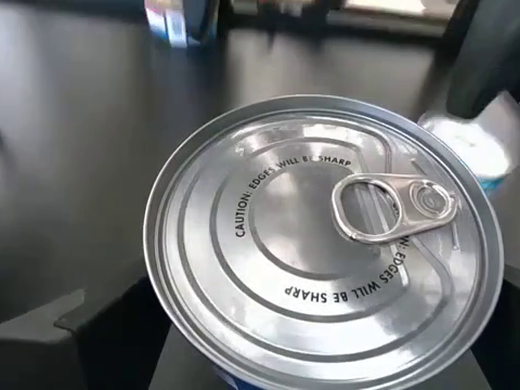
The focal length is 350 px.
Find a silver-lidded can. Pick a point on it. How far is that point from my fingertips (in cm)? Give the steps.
Where the fingertips would meet: pixel (314, 260), depth ≈ 11.0 cm
Silver-lidded can: pixel (323, 242), depth ≈ 8.1 cm
Ahead = object depth − fingertip depth = 8.1 − 11.0 = -2.9 cm
Right of the fingertips ≈ -0.1 cm
Down from the fingertips ≈ -0.9 cm
Straight-line distance = √(ahead² + right² + down²) = √((-2.9)² + (-0.1)² + (-0.9)²) = 3.0 cm
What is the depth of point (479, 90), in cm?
8.5
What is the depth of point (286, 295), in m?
0.075
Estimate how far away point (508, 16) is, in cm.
7.9
